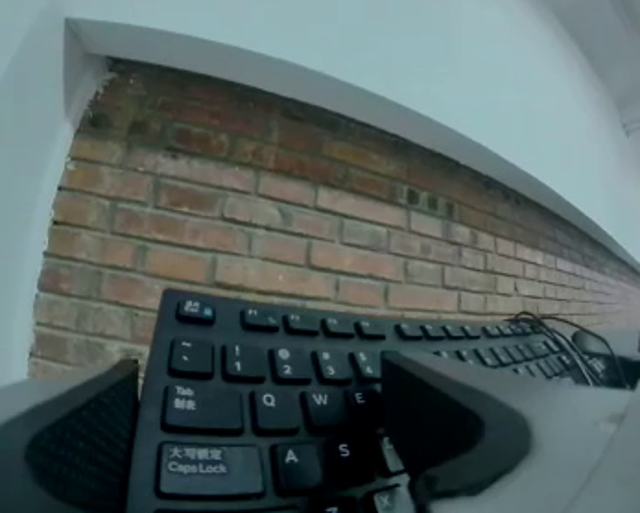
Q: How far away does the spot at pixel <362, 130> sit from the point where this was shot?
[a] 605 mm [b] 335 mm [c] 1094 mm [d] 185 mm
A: a
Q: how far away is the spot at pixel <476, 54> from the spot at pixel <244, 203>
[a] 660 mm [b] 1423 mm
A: a
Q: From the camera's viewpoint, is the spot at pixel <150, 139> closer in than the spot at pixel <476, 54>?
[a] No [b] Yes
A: b
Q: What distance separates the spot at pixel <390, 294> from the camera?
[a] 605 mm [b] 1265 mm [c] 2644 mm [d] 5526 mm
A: a
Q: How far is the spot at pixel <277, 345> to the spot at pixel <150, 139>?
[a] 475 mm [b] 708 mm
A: a
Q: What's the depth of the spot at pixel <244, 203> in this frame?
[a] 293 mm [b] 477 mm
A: b
